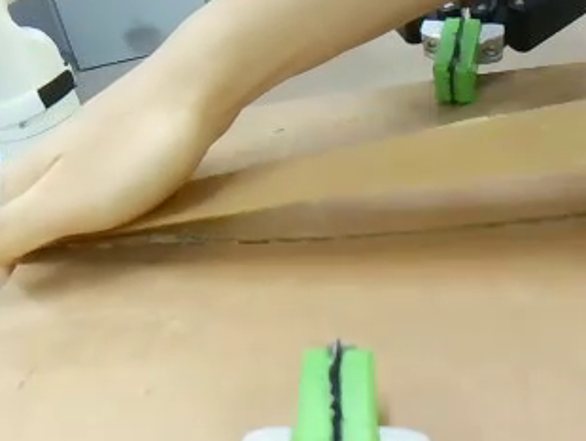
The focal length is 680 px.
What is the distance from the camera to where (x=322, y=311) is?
0.674ft

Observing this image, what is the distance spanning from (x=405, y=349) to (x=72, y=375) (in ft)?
0.340

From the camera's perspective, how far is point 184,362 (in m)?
0.199

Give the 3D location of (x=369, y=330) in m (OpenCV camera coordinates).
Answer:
(0.022, 0.032, 0.193)

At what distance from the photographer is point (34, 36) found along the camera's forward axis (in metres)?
0.685

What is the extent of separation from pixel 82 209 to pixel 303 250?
83 millimetres

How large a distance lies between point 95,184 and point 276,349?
0.096 m

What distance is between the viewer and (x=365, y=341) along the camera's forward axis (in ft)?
0.619

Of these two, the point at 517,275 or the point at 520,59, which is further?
the point at 520,59

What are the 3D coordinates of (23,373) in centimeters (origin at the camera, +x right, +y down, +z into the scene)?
(-8.9, 5.1, 20.9)

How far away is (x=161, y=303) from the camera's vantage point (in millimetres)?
227

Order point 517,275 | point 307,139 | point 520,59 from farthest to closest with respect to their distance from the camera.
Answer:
point 520,59, point 307,139, point 517,275

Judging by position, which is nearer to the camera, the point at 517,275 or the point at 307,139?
the point at 517,275

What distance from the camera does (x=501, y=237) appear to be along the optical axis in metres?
0.215

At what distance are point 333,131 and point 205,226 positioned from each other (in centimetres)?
8.9

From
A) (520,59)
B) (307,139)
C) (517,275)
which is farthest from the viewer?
(520,59)

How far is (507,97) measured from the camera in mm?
294

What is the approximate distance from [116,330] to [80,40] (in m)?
4.182

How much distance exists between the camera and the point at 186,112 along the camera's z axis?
0.795 feet

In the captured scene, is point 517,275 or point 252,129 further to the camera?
point 252,129

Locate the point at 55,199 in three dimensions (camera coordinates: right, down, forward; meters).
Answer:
(-0.089, -0.007, 0.242)

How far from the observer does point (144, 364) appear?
0.202 meters

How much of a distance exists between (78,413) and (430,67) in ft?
1.675
